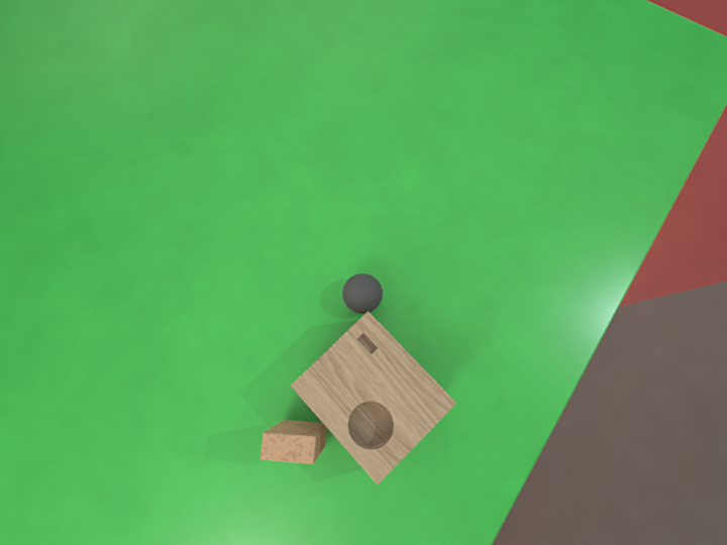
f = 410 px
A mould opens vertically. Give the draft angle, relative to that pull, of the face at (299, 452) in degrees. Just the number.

90

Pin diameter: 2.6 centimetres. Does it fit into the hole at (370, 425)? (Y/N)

Y

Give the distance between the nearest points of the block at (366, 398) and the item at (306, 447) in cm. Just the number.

0.9

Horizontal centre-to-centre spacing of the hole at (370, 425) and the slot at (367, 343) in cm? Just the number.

6.6

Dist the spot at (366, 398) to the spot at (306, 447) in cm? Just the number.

6.0

